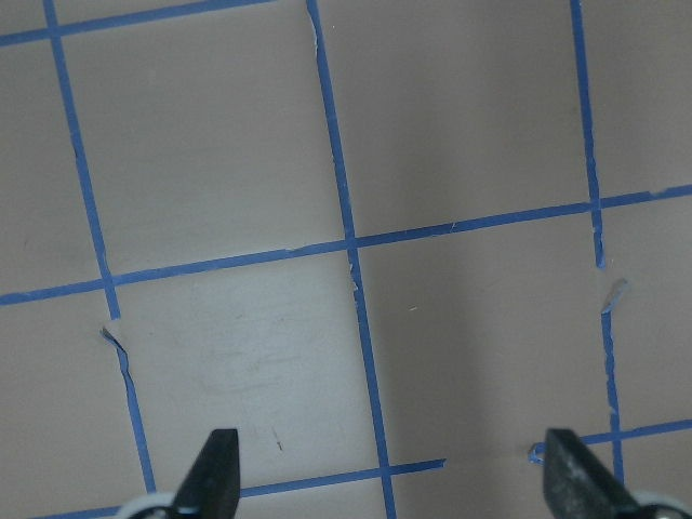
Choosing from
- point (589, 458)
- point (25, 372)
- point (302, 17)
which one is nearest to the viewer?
point (589, 458)

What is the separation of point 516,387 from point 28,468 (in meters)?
0.52

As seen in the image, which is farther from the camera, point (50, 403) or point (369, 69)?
point (50, 403)

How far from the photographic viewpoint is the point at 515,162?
19.19 inches

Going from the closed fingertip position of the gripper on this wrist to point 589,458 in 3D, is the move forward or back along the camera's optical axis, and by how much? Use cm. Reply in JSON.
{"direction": "back", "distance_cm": 3.6}

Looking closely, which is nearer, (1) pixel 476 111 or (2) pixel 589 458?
(2) pixel 589 458

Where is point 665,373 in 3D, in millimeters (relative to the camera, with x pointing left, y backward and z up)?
(-326, -517, -119)

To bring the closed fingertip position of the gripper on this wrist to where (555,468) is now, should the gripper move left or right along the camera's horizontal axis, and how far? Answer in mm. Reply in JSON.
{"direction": "right", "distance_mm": 44}

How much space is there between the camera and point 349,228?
0.49 m

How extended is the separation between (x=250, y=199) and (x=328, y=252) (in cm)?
9.2

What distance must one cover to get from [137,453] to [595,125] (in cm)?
56.7

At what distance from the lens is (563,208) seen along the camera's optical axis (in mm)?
493

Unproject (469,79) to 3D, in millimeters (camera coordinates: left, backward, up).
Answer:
(-114, -477, 171)

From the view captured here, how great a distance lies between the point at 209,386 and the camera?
511 mm

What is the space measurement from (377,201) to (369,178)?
24 mm

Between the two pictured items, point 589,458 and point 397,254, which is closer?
point 589,458

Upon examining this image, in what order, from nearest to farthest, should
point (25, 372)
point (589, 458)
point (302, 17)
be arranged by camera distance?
point (589, 458)
point (302, 17)
point (25, 372)

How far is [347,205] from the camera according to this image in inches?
19.31

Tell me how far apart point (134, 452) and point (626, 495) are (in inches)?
20.50

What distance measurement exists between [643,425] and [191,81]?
0.57 meters

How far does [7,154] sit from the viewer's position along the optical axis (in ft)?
1.58

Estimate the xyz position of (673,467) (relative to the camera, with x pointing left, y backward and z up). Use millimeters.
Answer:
(-344, -530, -223)

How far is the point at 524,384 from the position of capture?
51.6 centimetres

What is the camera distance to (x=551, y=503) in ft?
0.46

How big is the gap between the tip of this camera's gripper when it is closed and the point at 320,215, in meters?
0.35

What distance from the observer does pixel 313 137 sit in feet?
1.58

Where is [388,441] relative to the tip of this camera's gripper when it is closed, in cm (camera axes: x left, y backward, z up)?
(-2.8, -36.1, -13.2)
